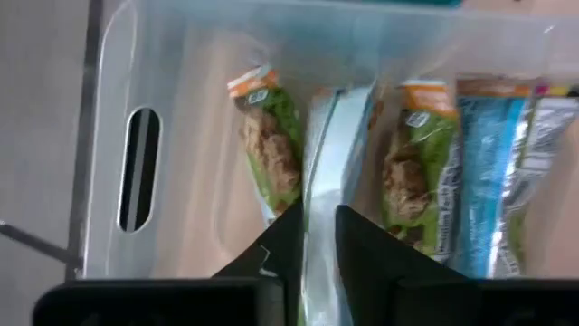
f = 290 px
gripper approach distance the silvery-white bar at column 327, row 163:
0.8 cm.
